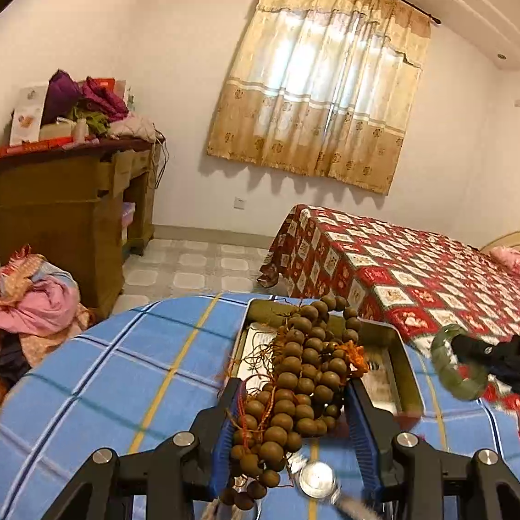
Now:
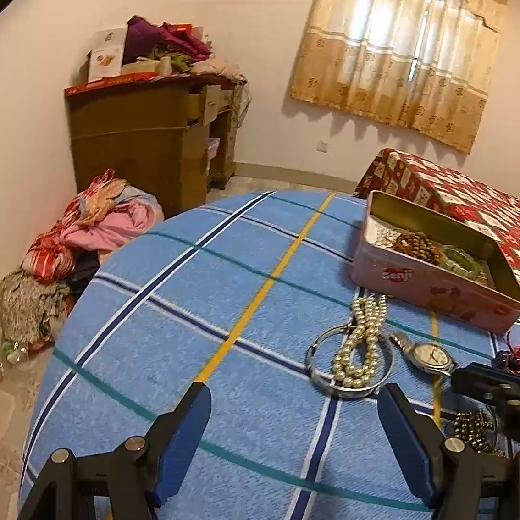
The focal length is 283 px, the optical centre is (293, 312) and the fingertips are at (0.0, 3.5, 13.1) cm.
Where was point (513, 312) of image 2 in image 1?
[412, 422]
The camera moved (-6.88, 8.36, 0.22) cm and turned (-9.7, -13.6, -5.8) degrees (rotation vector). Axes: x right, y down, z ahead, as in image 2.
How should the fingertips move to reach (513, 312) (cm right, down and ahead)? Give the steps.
Match in image 1: (412, 422)
Lens distortion: too large to triangulate
Depth ≈ 22.7 cm
Right of the camera ≈ 22.8 cm
Down from the camera ≈ 0.0 cm
Offset = (right, down, depth) - fingertips = (22.8, 0.0, 22.7) - (0.0, 3.5, 13.1) = (22.8, -3.5, 9.6) cm
Between the fingers? no
